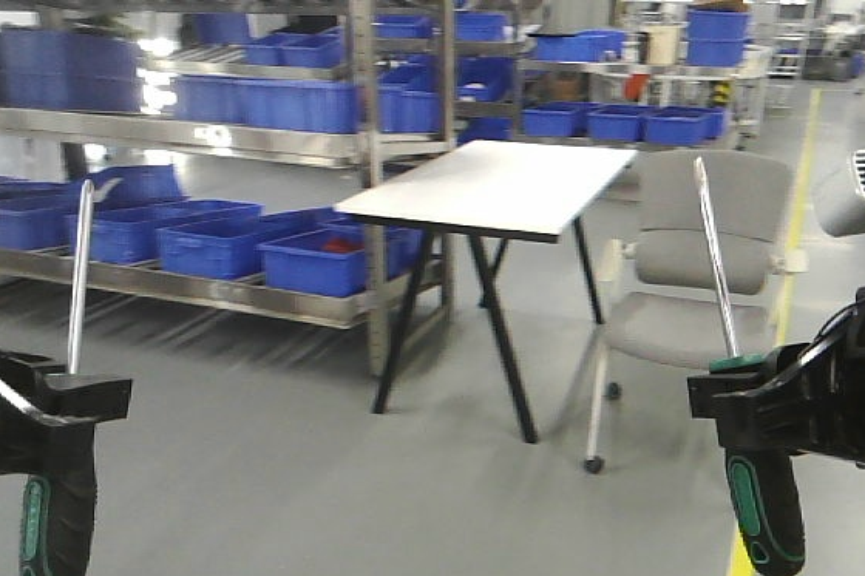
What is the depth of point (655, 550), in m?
1.972
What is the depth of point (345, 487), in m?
2.229
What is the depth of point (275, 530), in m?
2.076
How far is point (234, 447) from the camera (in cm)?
244.9
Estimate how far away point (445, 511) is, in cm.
209.0
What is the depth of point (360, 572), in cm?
194.1
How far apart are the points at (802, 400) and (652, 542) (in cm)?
179.3
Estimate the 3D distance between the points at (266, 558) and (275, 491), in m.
0.256
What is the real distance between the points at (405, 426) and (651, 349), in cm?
87.7
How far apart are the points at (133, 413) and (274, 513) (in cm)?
188.5
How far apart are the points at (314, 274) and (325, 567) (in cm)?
108.8
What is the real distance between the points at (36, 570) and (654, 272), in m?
2.218
